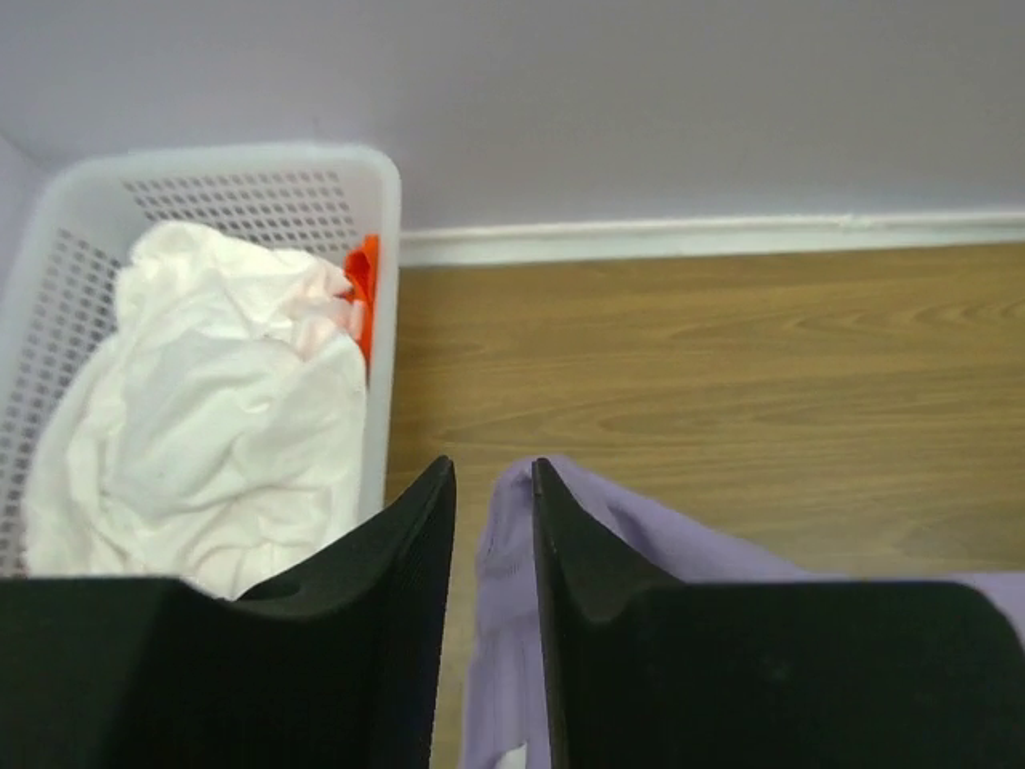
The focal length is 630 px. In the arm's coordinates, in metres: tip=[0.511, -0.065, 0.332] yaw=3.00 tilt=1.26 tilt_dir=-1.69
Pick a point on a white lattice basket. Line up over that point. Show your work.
White lattice basket: pixel (314, 199)
Spot straight below the gripper: (531, 586)
Offset right in the picture ≈ -0.158 m
Offset up in the picture ≈ 0.271 m
Picture right, in the arm's axes = (cos(yaw), sin(yaw)) = (cos(3.00), sin(3.00)) = (-0.990, 0.141)
Picture up, in the arm's axes = (-sin(yaw), cos(yaw)) = (-0.141, -0.990)
Move = offset right * picture right + offset up * picture up = -0.158 * (-0.990, 0.141) + 0.271 * (-0.141, -0.990) = (0.118, -0.291) m
Target = tip + move = (0.511, -0.065) + (0.118, -0.291) = (0.629, -0.356) m
Length of the move = sqrt(0.118^2 + (-0.291)^2) = 0.314 m
Lined up before the move (within 0.02 m)? 0.314 >= 0.02, so no
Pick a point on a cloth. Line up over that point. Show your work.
Cloth: pixel (200, 449)
Spot straight below the gripper: (531, 586)
Offset right in the picture ≈ -0.206 m
Offset up in the picture ≈ 0.076 m
Picture right, in the arm's axes = (cos(yaw), sin(yaw)) = (cos(3.00), sin(3.00)) = (-0.990, 0.141)
Picture up, in the arm's axes = (-sin(yaw), cos(yaw)) = (-0.141, -0.990)
Move = offset right * picture right + offset up * picture up = -0.206 * (-0.990, 0.141) + 0.076 * (-0.141, -0.990) = (0.193, -0.104) m
Target = tip + move = (0.511, -0.065) + (0.193, -0.104) = (0.704, -0.169) m
Length of the move = sqrt(0.193^2 + (-0.104)^2) = 0.219 m
Lined up before the move (within 0.02 m)? 0.219 >= 0.02, so no
